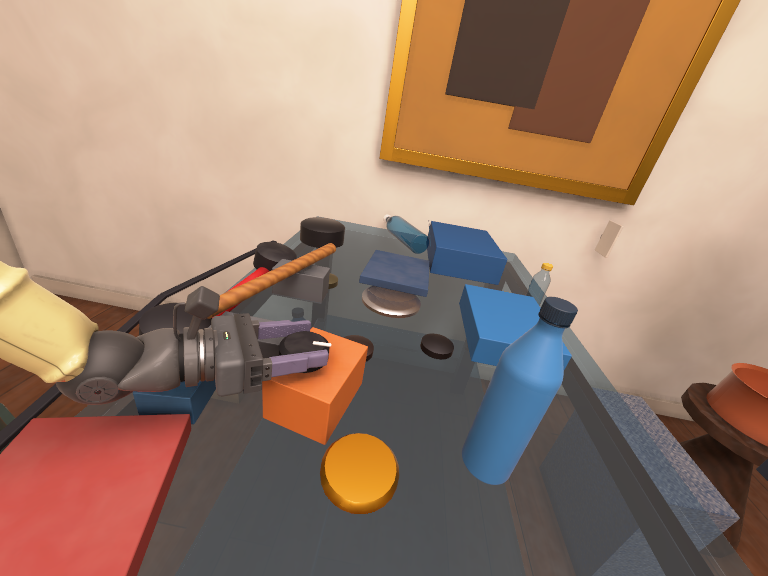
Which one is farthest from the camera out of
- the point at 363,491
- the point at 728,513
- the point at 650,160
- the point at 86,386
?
the point at 650,160

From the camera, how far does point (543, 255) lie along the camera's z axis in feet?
4.590

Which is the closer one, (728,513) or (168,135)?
(728,513)

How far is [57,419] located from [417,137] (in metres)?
1.215

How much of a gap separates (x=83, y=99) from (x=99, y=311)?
1.024m

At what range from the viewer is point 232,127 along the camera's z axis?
51.30 inches

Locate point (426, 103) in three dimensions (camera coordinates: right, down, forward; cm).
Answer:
(15.4, -66.8, 115.3)

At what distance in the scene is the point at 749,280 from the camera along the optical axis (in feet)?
4.432

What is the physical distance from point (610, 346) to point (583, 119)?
1068mm

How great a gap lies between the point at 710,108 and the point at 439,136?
3.058 ft

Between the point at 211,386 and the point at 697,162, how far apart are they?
5.575 ft

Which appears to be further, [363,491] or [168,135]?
[168,135]

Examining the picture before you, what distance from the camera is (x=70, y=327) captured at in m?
0.295

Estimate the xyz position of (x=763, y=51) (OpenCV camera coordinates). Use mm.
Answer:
(1223, -762, 1026)

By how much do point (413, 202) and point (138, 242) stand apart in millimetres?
1380

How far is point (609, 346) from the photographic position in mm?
1564

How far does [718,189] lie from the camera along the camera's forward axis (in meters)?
1.213

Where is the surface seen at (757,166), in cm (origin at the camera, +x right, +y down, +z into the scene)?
(136.9, -44.5, 116.7)

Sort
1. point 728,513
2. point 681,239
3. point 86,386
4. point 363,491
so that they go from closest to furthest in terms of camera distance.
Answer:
point 86,386, point 363,491, point 728,513, point 681,239

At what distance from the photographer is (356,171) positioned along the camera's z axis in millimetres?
1327

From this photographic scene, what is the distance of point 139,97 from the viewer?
1.291 m

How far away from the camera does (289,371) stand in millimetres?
397

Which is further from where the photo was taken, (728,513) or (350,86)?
(350,86)
